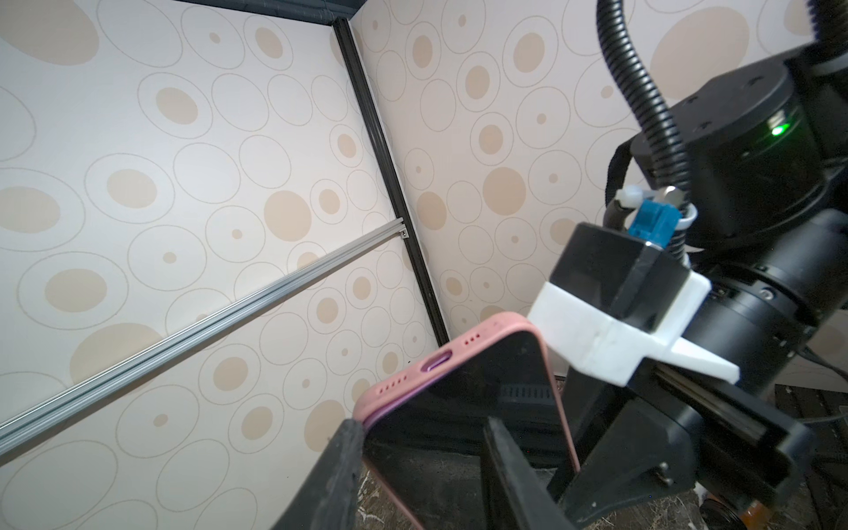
wrist frame vert delta from the gripper's centerline to the pink phone case @ (399, 389): up 8 mm
fingertip plane to the pink phone case @ (399, 389): 10 mm
the pink phone case @ (399, 389) lateral displacement relative to the gripper: left 6 mm
